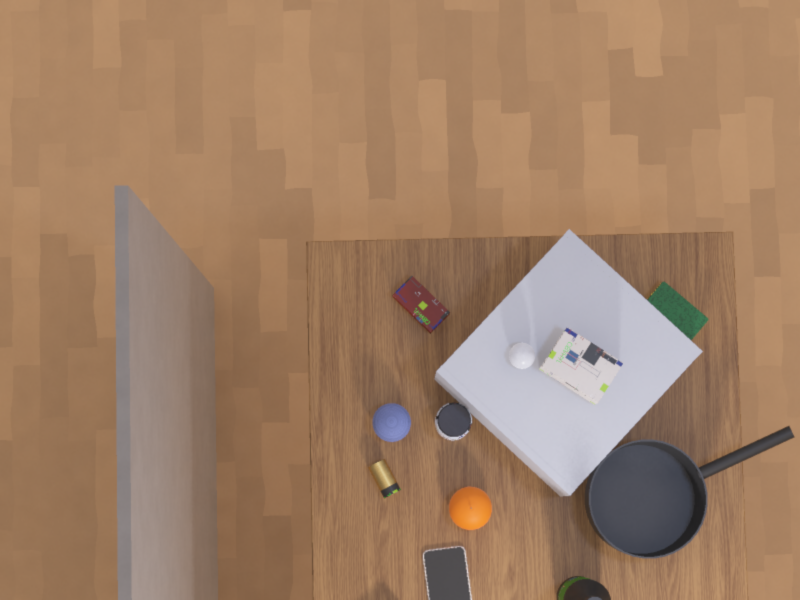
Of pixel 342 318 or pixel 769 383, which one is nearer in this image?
pixel 342 318

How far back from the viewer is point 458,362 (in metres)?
3.28

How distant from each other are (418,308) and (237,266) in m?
0.91

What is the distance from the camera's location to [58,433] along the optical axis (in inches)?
167.02

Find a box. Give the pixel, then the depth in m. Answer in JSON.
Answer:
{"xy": [421, 304], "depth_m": 3.459}

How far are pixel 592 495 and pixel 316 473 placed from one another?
0.48 m

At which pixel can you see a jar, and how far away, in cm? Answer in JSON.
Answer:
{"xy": [453, 421], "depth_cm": 337.4}

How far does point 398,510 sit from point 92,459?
1020 mm

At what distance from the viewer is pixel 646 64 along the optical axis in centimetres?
432.6

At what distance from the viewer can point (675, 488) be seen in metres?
3.45

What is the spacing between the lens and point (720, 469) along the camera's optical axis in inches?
131.61

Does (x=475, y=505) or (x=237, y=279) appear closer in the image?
(x=475, y=505)

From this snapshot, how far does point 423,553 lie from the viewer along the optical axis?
3438 mm

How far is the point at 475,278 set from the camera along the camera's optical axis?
11.470 ft

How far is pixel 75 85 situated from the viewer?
432.2cm

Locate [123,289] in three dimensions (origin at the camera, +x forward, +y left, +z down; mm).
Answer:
(2914, 405, -15)

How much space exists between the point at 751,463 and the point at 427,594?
1074 mm

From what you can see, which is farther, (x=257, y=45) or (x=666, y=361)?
(x=257, y=45)

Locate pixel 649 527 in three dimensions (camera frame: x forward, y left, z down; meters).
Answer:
(3.446, -0.433, 0.394)
